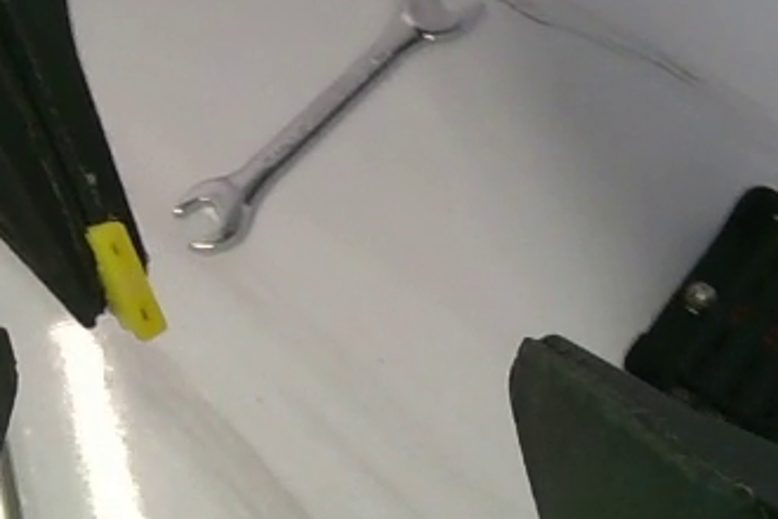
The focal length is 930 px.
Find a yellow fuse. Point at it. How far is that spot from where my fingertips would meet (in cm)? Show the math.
Where the fingertips would meet: at (244, 352), depth ≈ 14.9 cm
Yellow fuse: at (123, 279), depth ≈ 14.5 cm
Ahead = object depth - fingertip depth = 14.5 - 14.9 = -0.4 cm
Right of the fingertips ≈ -1.9 cm
Down from the fingertips ≈ -1.2 cm
Total distance = sqrt(ahead^2 + right^2 + down^2) = sqrt((-0.4)^2 + (-1.9)^2 + (-1.2)^2) = 2.3 cm
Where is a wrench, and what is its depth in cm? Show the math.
Location: (423, 20)
Edges: (210, 216), (443, 3)
Size in pixels = sqrt((443 - 210)^2 + (216 - 3)^2) = 316 px
Real size ≈ 14.3 cm
Depth = focal length * real size / size in pixels = 930 * 14.3 / 316 = 42.1 cm
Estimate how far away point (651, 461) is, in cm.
9.8
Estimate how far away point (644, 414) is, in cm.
10.6
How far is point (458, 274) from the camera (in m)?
0.376
